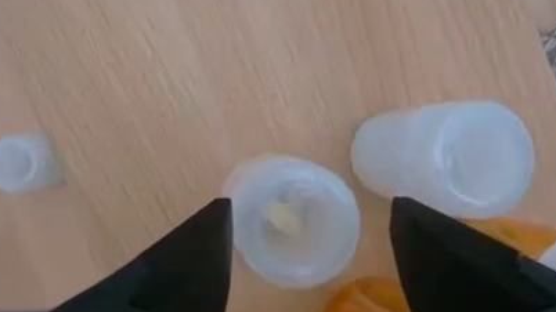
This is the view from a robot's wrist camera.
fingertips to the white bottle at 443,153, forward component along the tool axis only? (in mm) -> Looks like 12 mm.
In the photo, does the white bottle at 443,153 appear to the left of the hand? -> No
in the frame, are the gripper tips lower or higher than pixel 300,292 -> In the frame, the gripper tips appear higher than pixel 300,292.
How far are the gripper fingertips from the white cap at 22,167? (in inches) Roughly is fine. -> It's 7 in.
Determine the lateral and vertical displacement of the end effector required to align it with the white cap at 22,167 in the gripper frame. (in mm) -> It's 138 mm left and 39 mm down in the gripper's frame.
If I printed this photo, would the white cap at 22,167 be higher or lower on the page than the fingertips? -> The white cap at 22,167 is higher in the photo.
